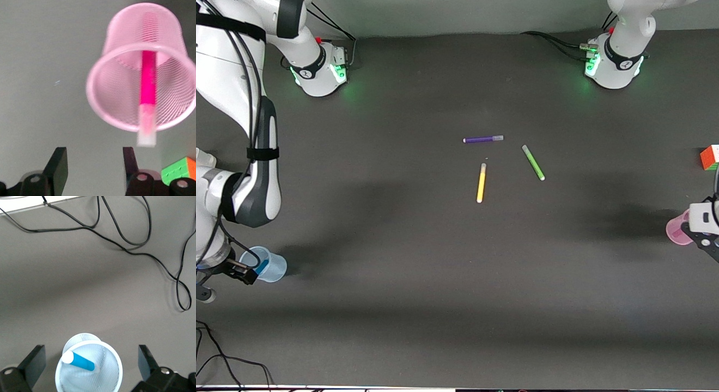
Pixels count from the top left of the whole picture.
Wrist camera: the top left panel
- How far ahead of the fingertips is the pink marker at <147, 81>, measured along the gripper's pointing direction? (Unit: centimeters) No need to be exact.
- Roughly 5 cm
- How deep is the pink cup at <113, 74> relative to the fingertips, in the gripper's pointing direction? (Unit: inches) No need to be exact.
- Roughly 3 in
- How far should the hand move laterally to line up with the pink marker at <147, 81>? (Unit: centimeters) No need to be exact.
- Right by 5 cm
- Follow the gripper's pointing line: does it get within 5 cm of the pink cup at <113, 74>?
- No
